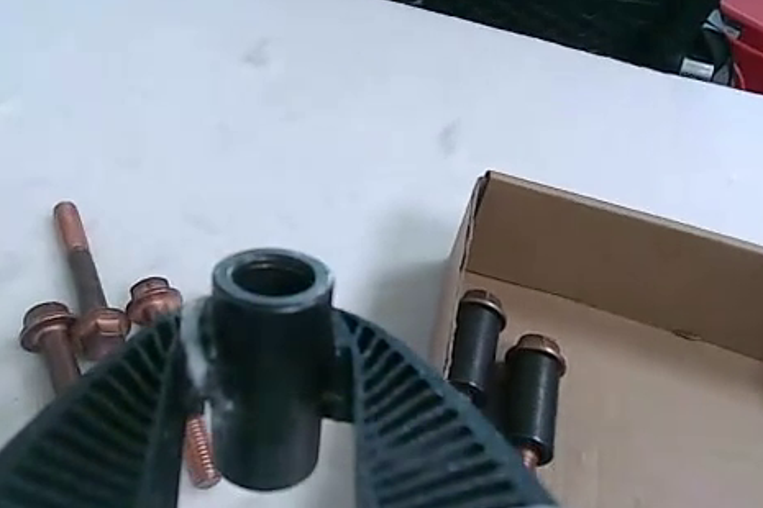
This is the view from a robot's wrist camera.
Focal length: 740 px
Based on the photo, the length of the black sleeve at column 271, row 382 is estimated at four centimetres.
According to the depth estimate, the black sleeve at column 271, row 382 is eleven centimetres from the camera.
